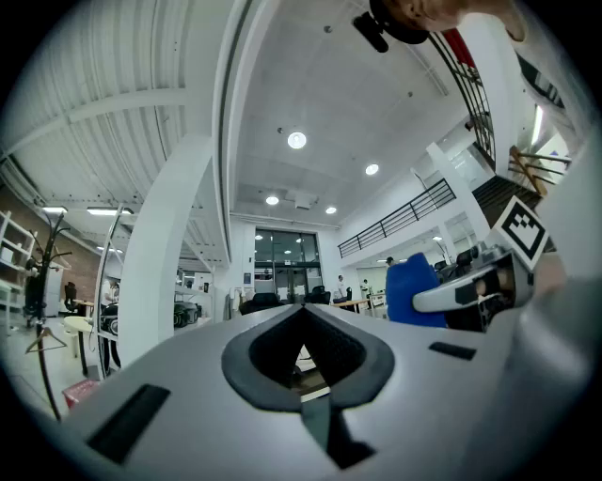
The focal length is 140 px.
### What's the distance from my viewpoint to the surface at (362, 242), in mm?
6471 mm.

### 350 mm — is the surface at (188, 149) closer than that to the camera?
No.

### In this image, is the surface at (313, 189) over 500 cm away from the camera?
Yes.

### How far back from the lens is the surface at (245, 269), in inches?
223.2 in.

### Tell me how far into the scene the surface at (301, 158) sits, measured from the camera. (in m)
5.102 m.

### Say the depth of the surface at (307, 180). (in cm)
610.6 cm.

